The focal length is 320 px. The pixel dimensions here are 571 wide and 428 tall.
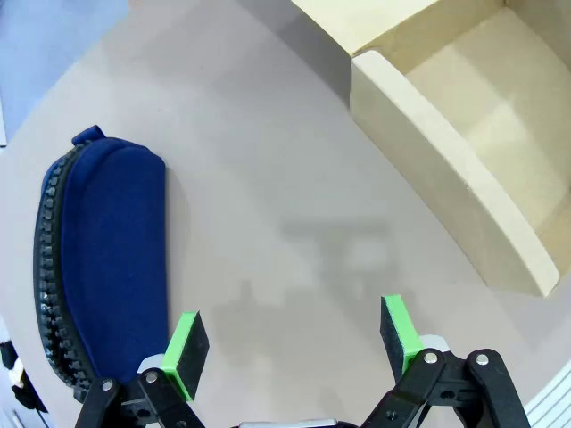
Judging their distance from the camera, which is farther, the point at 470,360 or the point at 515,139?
the point at 515,139

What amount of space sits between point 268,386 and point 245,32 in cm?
32.3

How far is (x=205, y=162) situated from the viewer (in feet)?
0.89

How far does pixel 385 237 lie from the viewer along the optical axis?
241mm

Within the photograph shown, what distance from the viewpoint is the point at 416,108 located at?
163mm

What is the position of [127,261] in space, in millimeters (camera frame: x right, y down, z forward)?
(-123, 33, 227)

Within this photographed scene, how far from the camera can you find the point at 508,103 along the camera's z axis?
0.23 metres

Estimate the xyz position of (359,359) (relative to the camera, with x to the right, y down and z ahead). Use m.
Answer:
(0.057, 0.110, 0.234)

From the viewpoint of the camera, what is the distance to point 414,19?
174 mm

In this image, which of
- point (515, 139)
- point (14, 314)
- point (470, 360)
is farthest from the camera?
point (14, 314)

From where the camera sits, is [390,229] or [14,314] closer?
[390,229]

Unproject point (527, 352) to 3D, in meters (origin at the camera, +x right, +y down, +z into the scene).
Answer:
(0.209, 0.116, 0.208)

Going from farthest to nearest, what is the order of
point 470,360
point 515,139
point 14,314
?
point 14,314 → point 515,139 → point 470,360

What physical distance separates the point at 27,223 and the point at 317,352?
0.36 m

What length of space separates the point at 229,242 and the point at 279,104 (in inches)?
4.84

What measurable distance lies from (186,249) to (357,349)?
161 mm

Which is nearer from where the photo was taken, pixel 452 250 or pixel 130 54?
pixel 452 250

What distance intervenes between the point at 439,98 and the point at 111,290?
30.6 cm

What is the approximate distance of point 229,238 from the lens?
0.852 feet

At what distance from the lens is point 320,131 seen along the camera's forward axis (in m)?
0.26

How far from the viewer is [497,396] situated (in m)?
0.07

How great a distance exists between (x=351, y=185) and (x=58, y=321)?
236 mm

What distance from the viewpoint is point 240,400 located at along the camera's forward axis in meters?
0.24
